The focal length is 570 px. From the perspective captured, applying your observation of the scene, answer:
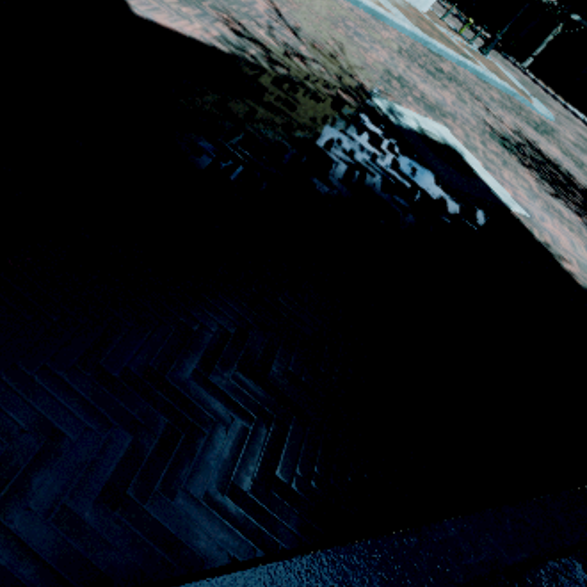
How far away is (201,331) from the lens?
2815 mm

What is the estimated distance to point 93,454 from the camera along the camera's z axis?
6.79 ft

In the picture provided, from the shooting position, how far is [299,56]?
7.31 m

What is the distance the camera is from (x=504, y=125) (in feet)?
44.4

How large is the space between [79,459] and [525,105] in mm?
20524

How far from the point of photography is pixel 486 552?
2.91m

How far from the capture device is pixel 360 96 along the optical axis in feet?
25.2

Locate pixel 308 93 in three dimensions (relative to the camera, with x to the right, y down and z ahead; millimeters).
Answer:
(161, -2343, 6428)

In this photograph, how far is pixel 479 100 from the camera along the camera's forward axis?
46.4 feet

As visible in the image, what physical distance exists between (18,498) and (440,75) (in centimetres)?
1363

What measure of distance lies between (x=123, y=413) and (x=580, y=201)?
11.8 m

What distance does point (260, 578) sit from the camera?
2.05 meters

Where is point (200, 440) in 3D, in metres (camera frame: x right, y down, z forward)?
(-0.40, 0.57, 2.42)

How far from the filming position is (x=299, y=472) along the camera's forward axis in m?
2.68

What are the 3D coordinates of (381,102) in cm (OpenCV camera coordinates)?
(123, -279, 816)

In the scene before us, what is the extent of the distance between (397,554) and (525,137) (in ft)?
44.1
